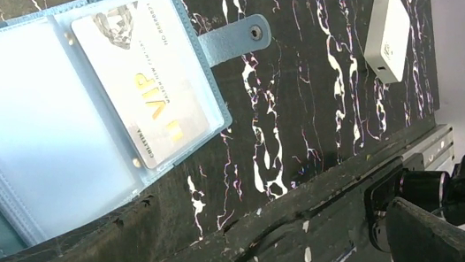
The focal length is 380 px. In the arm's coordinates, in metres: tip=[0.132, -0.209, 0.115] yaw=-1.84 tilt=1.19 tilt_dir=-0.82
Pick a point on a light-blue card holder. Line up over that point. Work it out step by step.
Light-blue card holder: pixel (23, 152)
Going straight down, the gripper lands at: (122, 195)
Gap right in the image ~ -0.055 m
Gap up in the image ~ 0.021 m
Image right, in the arm's axes = (cos(yaw), sin(yaw)) = (cos(-1.84), sin(-1.84)) = (-0.266, -0.964)
Image up, in the arm's axes = (-sin(yaw), cos(yaw)) = (0.964, -0.266)
Move = gap right * image right + gap up * image up = -0.055 * (-0.266, -0.964) + 0.021 * (0.964, -0.266) = (0.035, 0.047) m
New position = tip + move = (0.132, -0.209) + (0.035, 0.047) = (0.167, -0.162) m
Length of the move = sqrt(0.035**2 + 0.047**2) = 0.059 m
Lined up before the move (within 0.02 m)? 0.059 >= 0.02, so no
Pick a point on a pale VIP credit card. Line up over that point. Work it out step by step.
Pale VIP credit card: pixel (132, 39)
Going straight down, the gripper lands at: (122, 195)
Gap right in the image ~ -0.003 m
Gap up in the image ~ 0.085 m
Image right, in the arm's axes = (cos(yaw), sin(yaw)) = (cos(-1.84), sin(-1.84)) = (-0.266, -0.964)
Image up, in the arm's axes = (-sin(yaw), cos(yaw)) = (0.964, -0.266)
Move = gap right * image right + gap up * image up = -0.003 * (-0.266, -0.964) + 0.085 * (0.964, -0.266) = (0.083, -0.020) m
New position = tip + move = (0.132, -0.209) + (0.083, -0.020) = (0.215, -0.229) m
Length of the move = sqrt(0.083**2 + (-0.020)**2) = 0.085 m
Lined up before the move (within 0.02 m)? 0.085 >= 0.02, so no
